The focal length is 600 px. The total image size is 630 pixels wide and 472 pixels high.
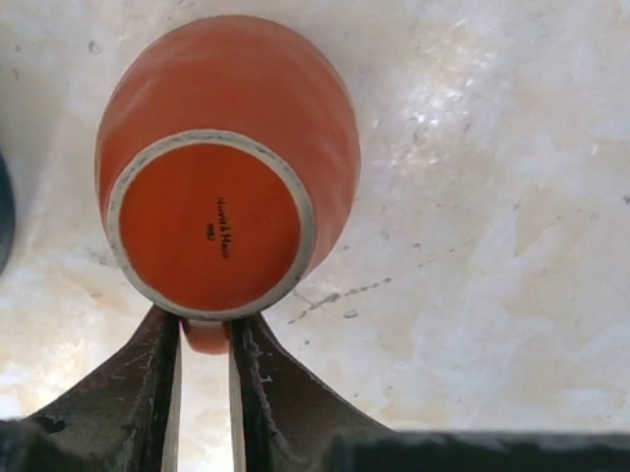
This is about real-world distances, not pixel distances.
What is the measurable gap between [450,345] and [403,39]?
0.297 ft

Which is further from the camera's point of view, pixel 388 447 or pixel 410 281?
pixel 410 281

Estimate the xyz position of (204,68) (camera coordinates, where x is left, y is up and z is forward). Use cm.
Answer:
(2.2, 3.3, 11.6)

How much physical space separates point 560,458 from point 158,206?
83 millimetres

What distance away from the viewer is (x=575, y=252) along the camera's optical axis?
174 millimetres

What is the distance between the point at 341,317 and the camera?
0.181 meters

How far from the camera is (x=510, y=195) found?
16.6 cm

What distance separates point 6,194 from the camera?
0.156 m

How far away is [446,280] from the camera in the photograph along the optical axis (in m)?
0.176

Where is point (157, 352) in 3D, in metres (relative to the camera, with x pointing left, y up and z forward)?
(0.027, -0.020, 0.100)

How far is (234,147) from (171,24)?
59mm

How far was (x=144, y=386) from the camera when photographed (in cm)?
8.6

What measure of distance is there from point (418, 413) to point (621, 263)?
0.073 m

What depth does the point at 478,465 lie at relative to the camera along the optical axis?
0.114 feet

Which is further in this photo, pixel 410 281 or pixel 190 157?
pixel 410 281

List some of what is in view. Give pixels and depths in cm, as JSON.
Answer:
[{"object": "orange mug", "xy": [230, 137], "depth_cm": 10.2}, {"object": "tabletop", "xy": [579, 165], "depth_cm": 16.3}]

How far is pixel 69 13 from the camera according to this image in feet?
0.460

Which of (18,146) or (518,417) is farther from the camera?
(518,417)
